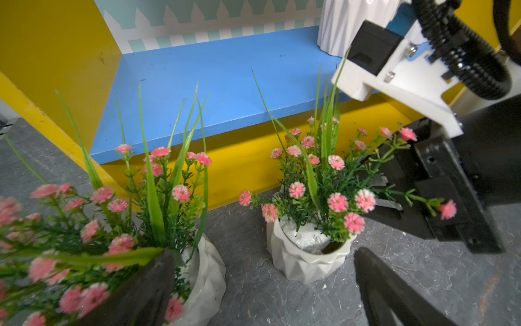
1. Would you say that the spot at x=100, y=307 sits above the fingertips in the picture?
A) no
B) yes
A) no
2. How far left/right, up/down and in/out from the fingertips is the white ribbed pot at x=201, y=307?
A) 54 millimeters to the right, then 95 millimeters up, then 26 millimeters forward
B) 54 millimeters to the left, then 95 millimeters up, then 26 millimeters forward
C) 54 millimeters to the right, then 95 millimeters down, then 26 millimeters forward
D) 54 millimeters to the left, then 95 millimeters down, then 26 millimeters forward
D) 54 millimeters to the left, then 95 millimeters down, then 26 millimeters forward
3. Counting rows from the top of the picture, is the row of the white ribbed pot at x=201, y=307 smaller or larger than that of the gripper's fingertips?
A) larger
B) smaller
A) larger
